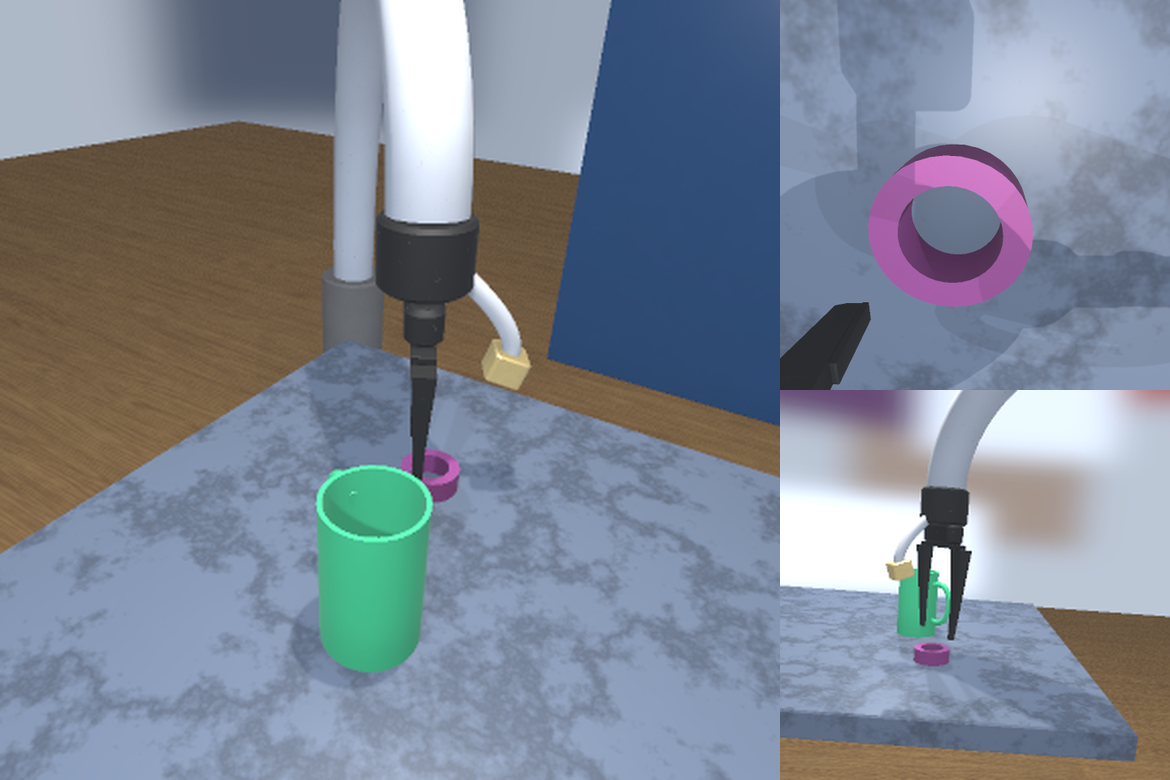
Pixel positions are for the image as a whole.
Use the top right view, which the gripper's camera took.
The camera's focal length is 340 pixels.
Input: I'd like the distance from the camera to the point at 1110,288.
Output: 0.128 m
Input: distance from camera to the point at 821,227?
Output: 0.126 m
Input: Work out how far the point at 993,32 is from the camera's viewpoint.
Output: 0.103 m
Input: is the point at 1076,153 behind the point at 1163,350 depth-wise
Output: no
Input: At what distance from the camera does the point at 1037,385 appear?
Output: 0.144 m
Input: How far back from the lens is the point at 1103,45?
Output: 0.102 m
